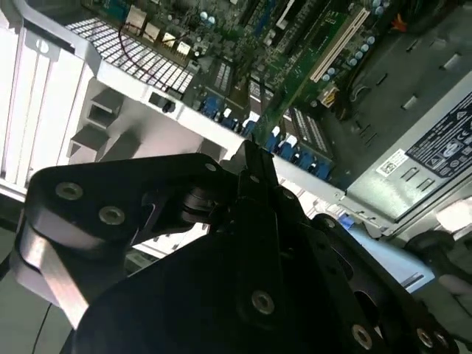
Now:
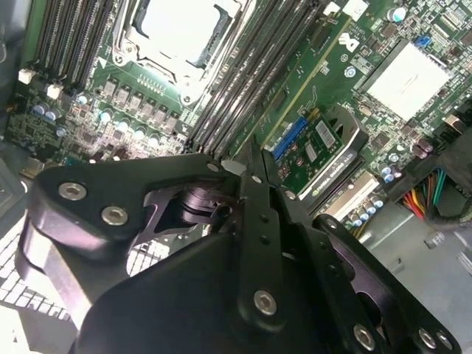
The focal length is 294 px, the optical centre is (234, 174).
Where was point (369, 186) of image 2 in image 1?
[361, 15]
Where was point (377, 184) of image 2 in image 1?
[368, 13]
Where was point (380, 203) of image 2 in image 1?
[372, 39]
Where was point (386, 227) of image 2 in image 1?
[376, 59]
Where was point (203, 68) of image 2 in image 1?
out of view
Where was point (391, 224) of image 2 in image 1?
[381, 55]
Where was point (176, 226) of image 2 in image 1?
on the gripper
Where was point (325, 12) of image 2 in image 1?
out of view
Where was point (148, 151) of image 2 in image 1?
out of view
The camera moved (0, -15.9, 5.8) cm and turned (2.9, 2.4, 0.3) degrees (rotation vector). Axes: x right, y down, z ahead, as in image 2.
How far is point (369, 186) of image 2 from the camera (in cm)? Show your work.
Same point in image 1: (361, 15)
Lens distortion: small
With the camera's turn undone = (361, 15) rotated by (-2.9, -2.4, -0.3) degrees = (343, 36)
Shift in y = 36 - 186 = -150 px
Pixels from centre = 36 - 174 = -138 px
Depth = (focal length × move down - pixels from centre × move ahead) / shift = (294 × (-15.9) - (-138) × 5.8) / (-150) = (-4674.6 - (-800.4)) / (-150) = -3874.2 / (-150) = 25.8 cm
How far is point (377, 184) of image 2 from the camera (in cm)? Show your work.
Same point in image 1: (368, 13)
Lens distortion: small
With the camera's turn undone = (368, 13) rotated by (-2.9, -2.4, -0.3) degrees = (349, 34)
Shift in y = 34 - 184 = -150 px
Pixels from centre = 34 - 174 = -140 px
Depth = (focal length × move down - pixels from centre × move ahead) / shift = (294 × (-15.9) - (-140) × 5.8) / (-150) = (-4674.6 - (-812)) / (-150) = -3862.6 / (-150) = 25.8 cm
